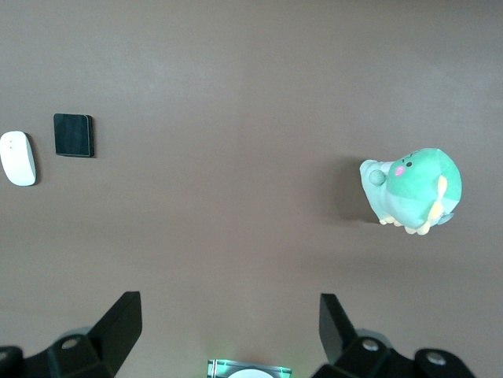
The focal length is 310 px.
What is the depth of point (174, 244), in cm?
66.0
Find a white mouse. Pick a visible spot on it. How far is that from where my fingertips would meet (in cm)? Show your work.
Where the fingertips would meet: pixel (233, 301), depth ≈ 16.4 cm
White mouse: pixel (16, 157), depth ≈ 60.7 cm
Forward = object depth - fingertip depth = 60.7 - 16.4 = 44.3 cm
Right of the fingertips ≈ -46.6 cm
Down from the fingertips ≈ -12.6 cm
Total distance = √(forward² + right² + down²) = √(44.3² + (-46.6)² + (-12.6)²) = 65.5 cm
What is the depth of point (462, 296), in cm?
65.3
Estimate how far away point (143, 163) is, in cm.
62.8
